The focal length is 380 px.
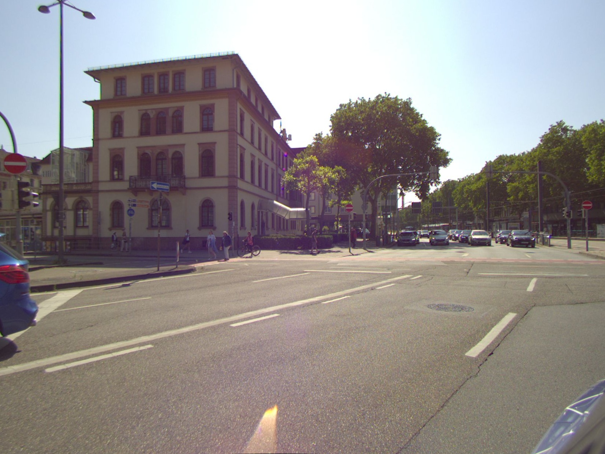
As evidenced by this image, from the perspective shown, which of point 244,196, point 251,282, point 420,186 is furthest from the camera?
point 420,186

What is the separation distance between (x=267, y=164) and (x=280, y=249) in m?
14.7

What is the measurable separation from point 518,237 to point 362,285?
2910 centimetres

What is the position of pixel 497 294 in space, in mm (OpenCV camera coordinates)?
(4323, 1439, 8713)

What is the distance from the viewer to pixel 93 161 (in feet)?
108

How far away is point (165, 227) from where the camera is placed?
1242 inches

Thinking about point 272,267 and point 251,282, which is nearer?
point 251,282

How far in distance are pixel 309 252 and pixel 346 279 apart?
1560cm

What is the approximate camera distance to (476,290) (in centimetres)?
922

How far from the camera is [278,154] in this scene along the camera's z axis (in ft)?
158

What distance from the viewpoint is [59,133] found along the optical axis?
17.1 m

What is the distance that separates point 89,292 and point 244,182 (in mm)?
24817

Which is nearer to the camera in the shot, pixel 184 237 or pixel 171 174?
pixel 184 237

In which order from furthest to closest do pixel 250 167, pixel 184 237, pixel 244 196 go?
pixel 250 167 > pixel 244 196 > pixel 184 237

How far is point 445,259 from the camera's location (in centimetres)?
1938

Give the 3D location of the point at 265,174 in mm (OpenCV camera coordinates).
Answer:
(-4233, -5619, 41844)

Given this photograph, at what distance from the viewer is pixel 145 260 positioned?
20958mm

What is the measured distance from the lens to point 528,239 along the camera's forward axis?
110ft

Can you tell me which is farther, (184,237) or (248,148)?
(248,148)

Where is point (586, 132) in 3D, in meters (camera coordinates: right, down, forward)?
(47.21, -15.29, 66.05)

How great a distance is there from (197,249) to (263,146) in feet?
48.4

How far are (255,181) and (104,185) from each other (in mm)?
13849

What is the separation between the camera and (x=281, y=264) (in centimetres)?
1759
